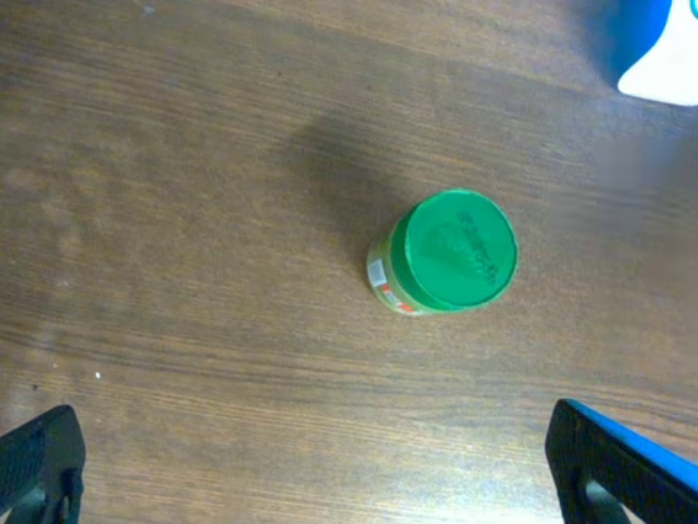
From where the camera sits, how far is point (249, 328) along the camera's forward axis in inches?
12.35

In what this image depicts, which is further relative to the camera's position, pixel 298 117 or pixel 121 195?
pixel 298 117

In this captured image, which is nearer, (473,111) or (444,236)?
(444,236)

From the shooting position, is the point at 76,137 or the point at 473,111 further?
the point at 473,111

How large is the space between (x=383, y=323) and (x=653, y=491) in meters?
0.265

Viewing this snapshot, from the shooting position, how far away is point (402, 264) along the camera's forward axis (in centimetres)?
26.2

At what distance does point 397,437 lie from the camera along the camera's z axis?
1.060ft

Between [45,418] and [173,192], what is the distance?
10.13 inches

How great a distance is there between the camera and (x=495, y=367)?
0.346m

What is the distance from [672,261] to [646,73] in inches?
5.88

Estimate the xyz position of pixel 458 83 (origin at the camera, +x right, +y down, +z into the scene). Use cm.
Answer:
(8.6, -14.0, 37.7)

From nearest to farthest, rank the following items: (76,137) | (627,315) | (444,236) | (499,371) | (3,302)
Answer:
(444,236)
(3,302)
(76,137)
(499,371)
(627,315)

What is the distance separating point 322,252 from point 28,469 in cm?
26.4

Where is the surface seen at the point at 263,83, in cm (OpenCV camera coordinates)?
(-6.3, -13.1, 34.4)

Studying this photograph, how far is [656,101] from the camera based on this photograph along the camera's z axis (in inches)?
16.28

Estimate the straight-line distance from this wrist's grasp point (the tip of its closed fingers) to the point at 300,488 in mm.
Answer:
239

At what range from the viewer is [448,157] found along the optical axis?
1.198 ft

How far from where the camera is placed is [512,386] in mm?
347

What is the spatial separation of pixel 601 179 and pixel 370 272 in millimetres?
213

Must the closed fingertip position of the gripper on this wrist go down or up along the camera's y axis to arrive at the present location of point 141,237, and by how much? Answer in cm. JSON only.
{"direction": "up", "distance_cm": 5.0}

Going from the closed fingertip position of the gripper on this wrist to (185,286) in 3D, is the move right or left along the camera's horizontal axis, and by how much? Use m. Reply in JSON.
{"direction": "left", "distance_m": 0.102}

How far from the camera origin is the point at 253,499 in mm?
297

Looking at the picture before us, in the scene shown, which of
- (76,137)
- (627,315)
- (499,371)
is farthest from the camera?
(627,315)

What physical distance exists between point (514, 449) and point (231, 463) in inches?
7.70

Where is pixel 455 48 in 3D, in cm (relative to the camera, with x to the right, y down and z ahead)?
(8.5, -17.0, 38.2)

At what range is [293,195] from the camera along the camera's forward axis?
335 millimetres

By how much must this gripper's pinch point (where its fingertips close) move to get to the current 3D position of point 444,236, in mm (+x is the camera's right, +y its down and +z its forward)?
(59, -48, 167)
